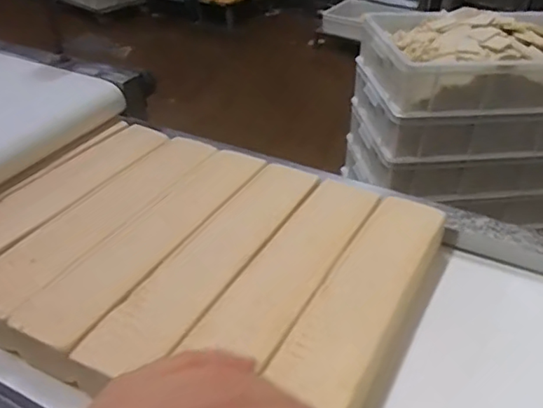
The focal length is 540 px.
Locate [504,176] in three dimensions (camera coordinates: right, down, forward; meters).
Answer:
(0.631, -0.075, 1.452)

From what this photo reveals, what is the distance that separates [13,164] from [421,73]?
911mm

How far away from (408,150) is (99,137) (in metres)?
0.83

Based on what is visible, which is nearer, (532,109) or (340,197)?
(340,197)

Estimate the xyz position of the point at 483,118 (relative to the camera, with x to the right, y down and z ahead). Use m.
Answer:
(0.533, -0.214, 1.341)

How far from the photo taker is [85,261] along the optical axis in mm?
573

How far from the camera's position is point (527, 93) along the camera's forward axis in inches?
51.73

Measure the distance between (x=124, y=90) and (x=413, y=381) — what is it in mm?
560

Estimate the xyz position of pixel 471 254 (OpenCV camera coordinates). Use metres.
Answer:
(0.242, 0.061, 0.651)

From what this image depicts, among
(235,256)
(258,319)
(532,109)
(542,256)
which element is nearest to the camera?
(258,319)

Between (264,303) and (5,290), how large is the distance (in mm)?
252

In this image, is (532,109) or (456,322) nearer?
(456,322)

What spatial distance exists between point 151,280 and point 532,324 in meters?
0.42

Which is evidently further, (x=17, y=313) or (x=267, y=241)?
(x=267, y=241)

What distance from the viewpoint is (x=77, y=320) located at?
0.51 m

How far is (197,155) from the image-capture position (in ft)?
2.39

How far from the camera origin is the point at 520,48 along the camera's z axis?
131.2 cm

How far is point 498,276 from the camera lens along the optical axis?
631 millimetres

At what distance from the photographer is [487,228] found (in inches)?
26.04

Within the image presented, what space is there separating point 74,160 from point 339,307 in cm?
42.2

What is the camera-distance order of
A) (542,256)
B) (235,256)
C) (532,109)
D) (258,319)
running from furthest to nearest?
(532,109) → (542,256) → (235,256) → (258,319)

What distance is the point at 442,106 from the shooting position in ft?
4.29

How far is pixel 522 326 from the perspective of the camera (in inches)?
23.94
